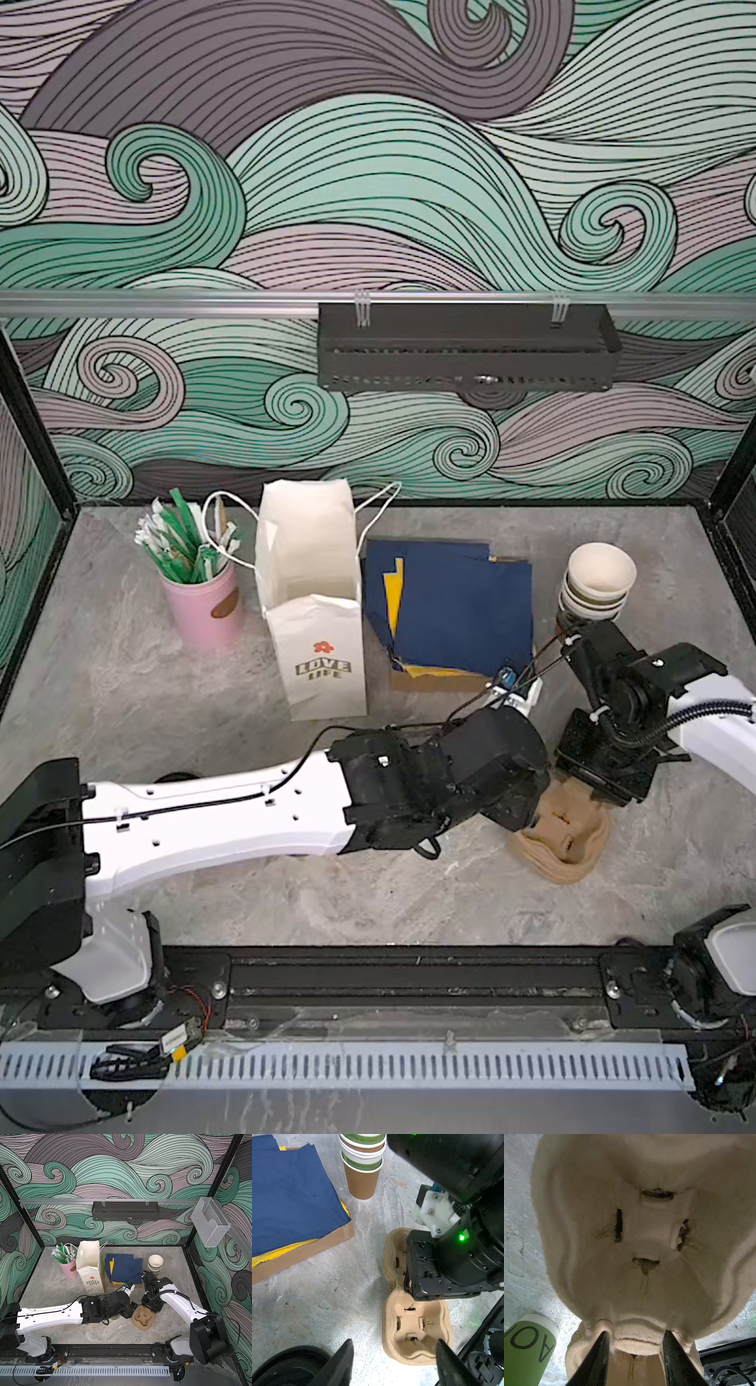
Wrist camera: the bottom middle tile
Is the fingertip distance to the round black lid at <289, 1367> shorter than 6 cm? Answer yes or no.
No

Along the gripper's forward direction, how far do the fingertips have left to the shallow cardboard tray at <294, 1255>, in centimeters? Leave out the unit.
17

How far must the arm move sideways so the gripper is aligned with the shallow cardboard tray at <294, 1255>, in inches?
7 left

